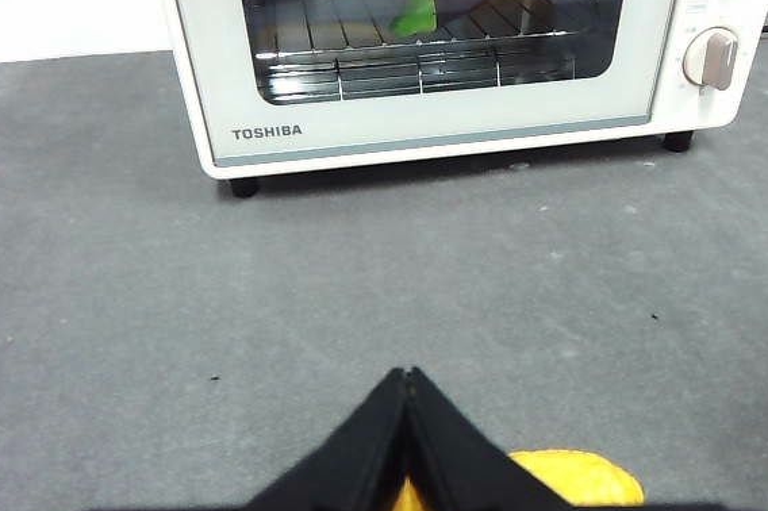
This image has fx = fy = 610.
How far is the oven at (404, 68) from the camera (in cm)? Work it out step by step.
Actual size: about 36.0 cm
Opposite edges: (177, 68), (751, 68)
Size in pixels = 751 - 177 = 574 px
Distance = focal length * actual size / size in pixels = 610 * 36.0 / 574 = 38.3 cm
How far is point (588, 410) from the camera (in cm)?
26.9
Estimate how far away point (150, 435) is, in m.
0.265
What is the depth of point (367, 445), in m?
0.095
